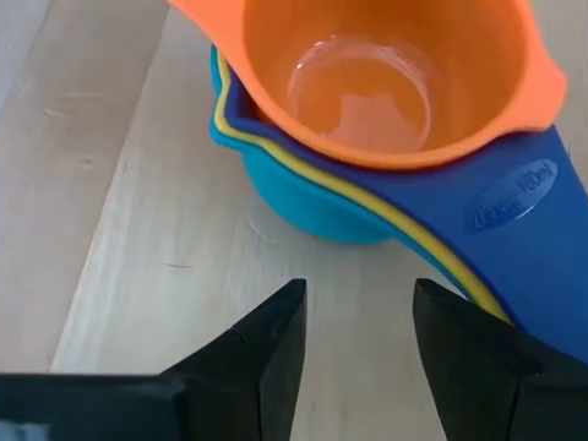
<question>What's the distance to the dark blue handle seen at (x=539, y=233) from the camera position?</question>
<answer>0.081 metres</answer>
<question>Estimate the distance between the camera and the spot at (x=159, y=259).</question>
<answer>0.139 metres</answer>
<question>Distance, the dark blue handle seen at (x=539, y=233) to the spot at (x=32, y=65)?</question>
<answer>0.187 metres</answer>
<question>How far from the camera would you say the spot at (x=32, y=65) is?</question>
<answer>0.163 metres</answer>
